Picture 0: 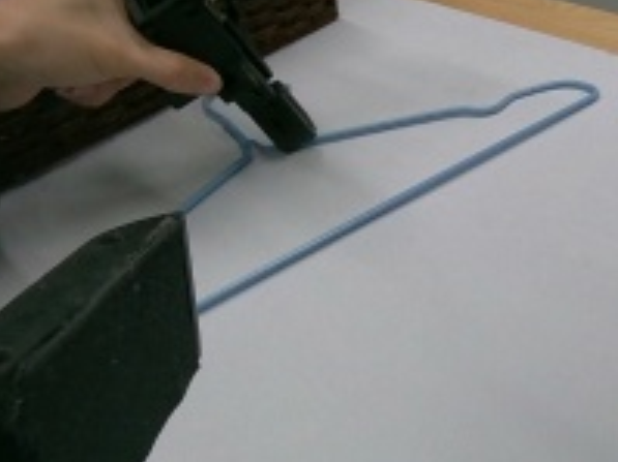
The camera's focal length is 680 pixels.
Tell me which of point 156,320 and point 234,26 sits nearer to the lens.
Point 156,320

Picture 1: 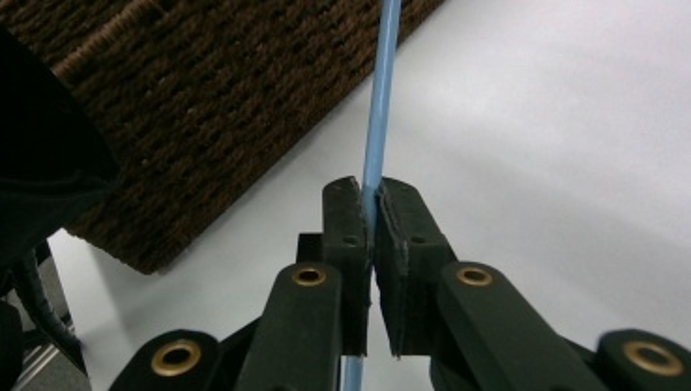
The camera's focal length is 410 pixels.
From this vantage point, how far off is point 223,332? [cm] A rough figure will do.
21 cm

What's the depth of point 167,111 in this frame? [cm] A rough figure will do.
20 cm

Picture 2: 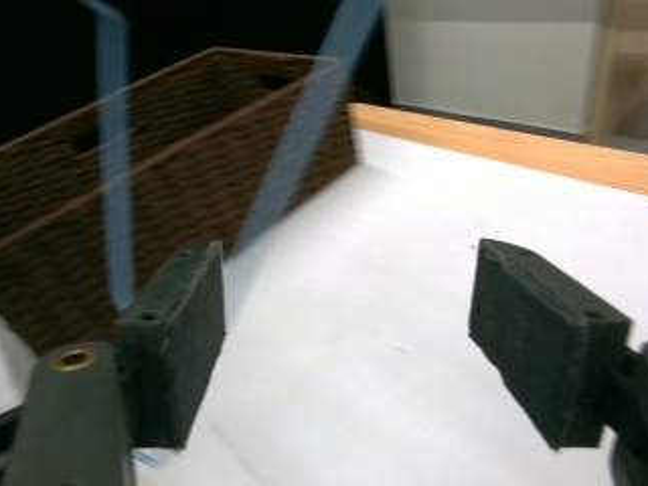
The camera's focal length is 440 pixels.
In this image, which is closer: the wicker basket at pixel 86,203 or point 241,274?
The wicker basket at pixel 86,203

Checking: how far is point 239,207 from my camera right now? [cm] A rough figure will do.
41 cm

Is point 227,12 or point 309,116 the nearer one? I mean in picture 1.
Point 227,12

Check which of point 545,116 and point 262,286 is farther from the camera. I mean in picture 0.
Point 545,116

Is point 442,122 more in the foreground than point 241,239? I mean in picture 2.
Nope

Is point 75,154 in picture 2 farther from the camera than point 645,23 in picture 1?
Yep

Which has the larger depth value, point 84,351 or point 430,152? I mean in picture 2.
Point 430,152

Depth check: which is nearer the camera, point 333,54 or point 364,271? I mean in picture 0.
Point 364,271

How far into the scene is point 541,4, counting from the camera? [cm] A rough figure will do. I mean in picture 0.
55 cm

